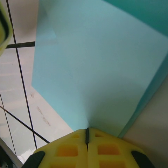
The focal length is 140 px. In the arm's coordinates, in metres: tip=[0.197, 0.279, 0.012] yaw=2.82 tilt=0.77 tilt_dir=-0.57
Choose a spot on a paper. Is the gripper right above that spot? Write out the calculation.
Paper: at (95, 69)
Going straight down, the gripper lands at: (91, 134)
Gap right in the picture ≈ 0.006 m
Gap up in the picture ≈ 0.045 m
Picture right, in the arm's axes = (cos(yaw), sin(yaw)) = (cos(2.82), sin(2.82)) = (-0.949, 0.316)
Picture up, in the arm's axes = (-sin(yaw), cos(yaw)) = (-0.316, -0.949)
Move = gap right · picture right + gap up · picture up = 0.006 · (-0.949, 0.316) + 0.045 · (-0.316, -0.949) = (-0.020, -0.041) m
Goal = tip + move = (0.197, 0.279) + (-0.020, -0.041) = (0.177, 0.238) m
Distance to move = √((-0.020)² + (-0.041)²) = 0.046 m
Lined up (within 0.02 m)? 0.046 ≥ 0.02, so no
